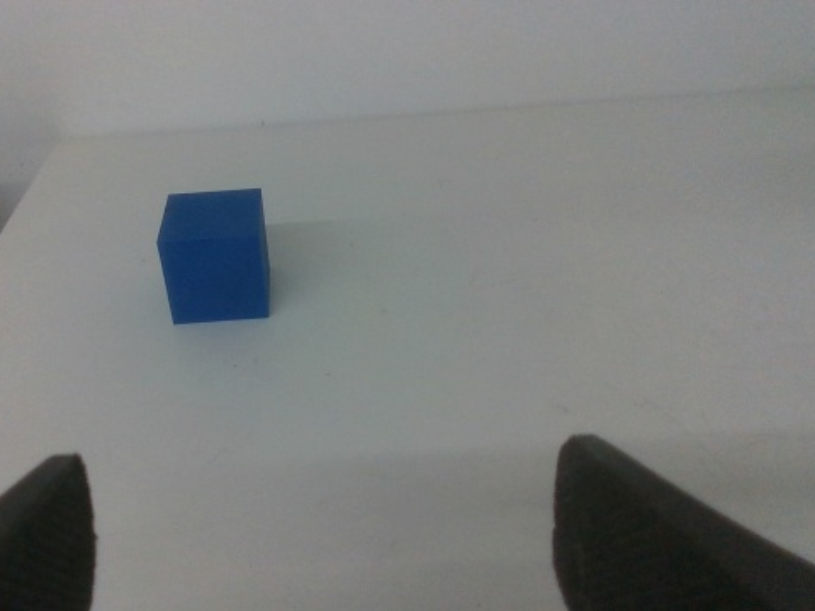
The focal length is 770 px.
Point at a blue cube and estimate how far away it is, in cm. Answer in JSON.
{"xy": [211, 240], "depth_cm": 36.6}
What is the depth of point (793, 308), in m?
0.371
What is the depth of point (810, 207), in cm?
44.9
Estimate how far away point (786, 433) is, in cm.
30.3
